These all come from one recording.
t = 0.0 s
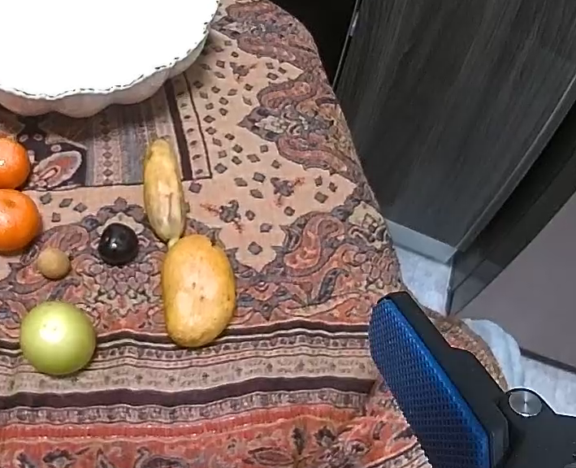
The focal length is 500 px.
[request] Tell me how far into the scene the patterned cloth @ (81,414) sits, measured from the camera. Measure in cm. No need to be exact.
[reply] 29 centimetres.
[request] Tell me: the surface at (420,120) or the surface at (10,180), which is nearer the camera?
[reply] The surface at (10,180).
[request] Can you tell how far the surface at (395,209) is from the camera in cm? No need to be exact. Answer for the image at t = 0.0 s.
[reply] 92 centimetres.
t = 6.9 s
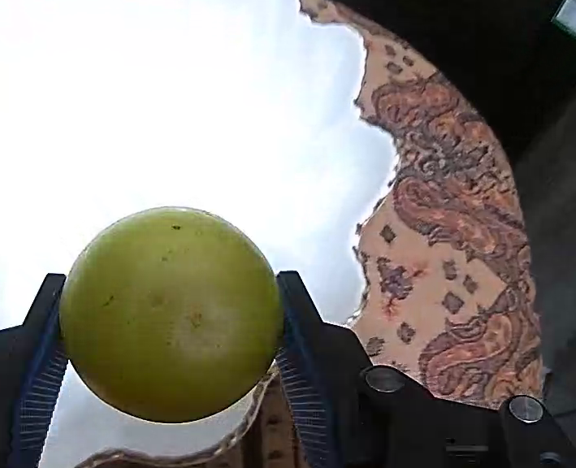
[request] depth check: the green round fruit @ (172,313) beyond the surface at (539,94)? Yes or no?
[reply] No.
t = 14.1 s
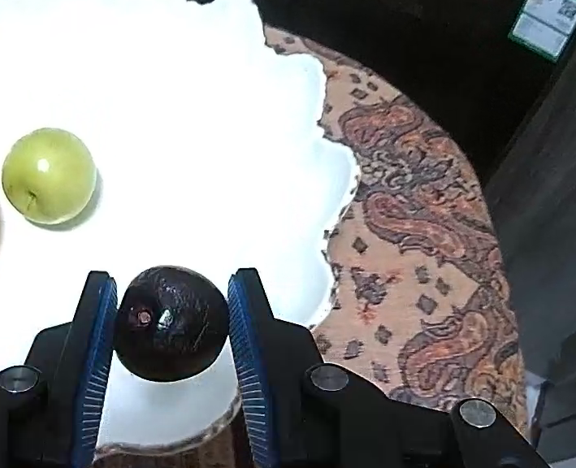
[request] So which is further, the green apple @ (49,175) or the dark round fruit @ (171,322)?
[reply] The green apple.
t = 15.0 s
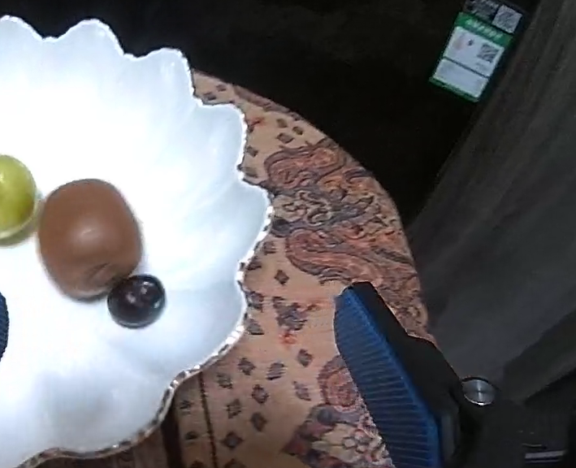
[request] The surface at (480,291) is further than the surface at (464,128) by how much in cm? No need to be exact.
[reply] 15 centimetres.
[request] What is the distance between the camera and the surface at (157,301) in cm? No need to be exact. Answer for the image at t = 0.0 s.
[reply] 34 centimetres.
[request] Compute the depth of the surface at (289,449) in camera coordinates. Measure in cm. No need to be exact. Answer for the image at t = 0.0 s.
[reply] 30 centimetres.
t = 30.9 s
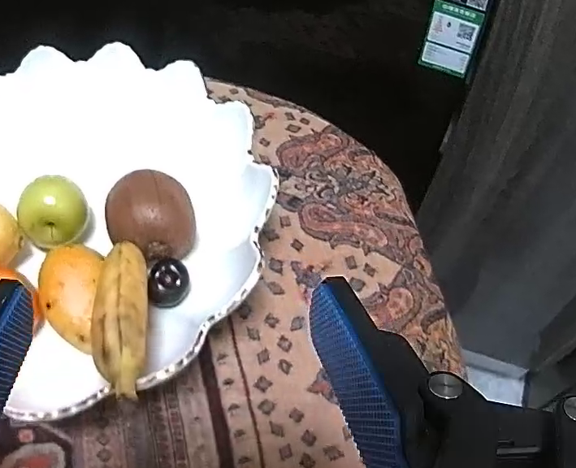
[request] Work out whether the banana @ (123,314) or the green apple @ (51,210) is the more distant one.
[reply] The green apple.
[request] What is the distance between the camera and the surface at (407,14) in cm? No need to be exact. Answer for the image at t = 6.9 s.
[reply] 36 centimetres.
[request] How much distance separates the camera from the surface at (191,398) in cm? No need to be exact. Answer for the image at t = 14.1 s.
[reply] 18 centimetres.
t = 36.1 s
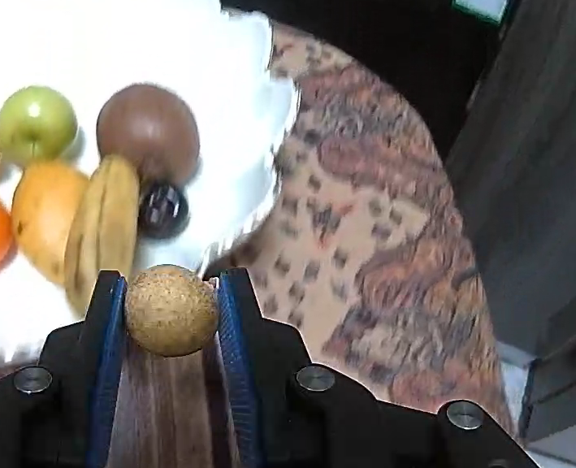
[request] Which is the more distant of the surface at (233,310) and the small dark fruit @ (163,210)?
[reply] The small dark fruit @ (163,210).
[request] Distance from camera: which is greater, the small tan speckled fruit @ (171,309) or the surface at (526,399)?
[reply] The surface at (526,399).
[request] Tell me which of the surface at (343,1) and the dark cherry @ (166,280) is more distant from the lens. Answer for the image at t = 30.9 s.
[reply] The surface at (343,1).
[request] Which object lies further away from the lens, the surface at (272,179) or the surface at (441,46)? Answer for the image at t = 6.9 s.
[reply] The surface at (441,46).
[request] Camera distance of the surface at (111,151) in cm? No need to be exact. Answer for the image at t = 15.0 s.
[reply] 30 centimetres.
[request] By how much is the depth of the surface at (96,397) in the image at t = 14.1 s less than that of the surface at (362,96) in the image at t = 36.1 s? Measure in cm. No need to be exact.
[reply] 27 centimetres.
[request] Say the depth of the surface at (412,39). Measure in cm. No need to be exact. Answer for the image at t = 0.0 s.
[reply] 63 centimetres.
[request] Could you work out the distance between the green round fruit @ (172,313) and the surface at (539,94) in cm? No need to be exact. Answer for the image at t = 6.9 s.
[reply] 37 centimetres.
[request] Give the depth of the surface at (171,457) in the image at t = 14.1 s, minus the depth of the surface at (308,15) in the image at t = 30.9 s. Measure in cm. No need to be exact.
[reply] -21 centimetres.
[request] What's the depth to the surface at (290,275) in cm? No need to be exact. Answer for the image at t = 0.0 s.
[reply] 37 centimetres.
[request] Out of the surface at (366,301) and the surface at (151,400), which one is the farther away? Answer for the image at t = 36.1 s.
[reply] The surface at (366,301).
